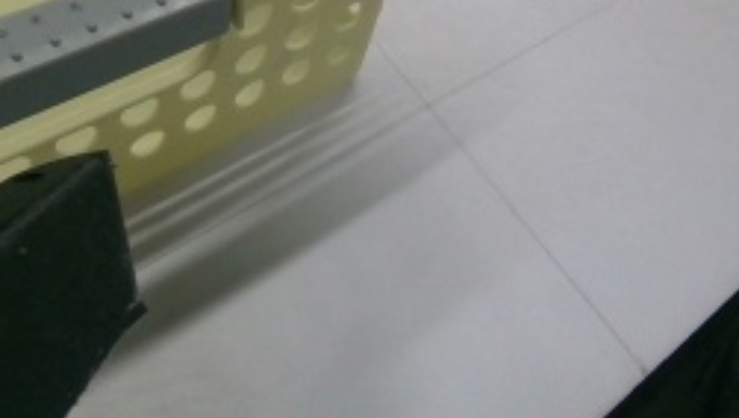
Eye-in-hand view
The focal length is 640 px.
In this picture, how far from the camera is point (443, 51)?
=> 22.0 centimeters
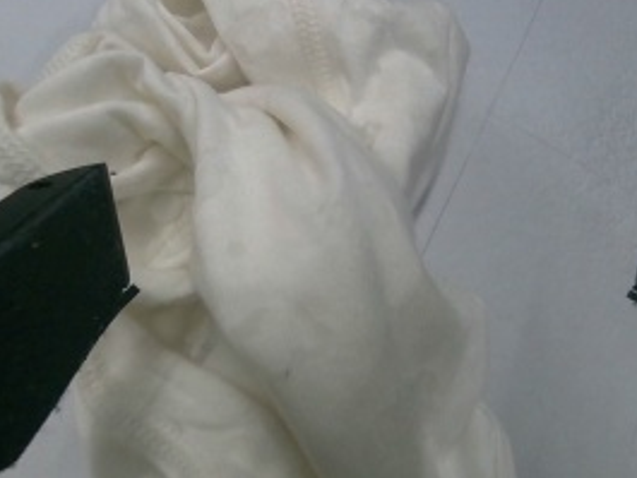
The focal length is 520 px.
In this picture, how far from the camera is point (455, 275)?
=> 18.2 centimeters
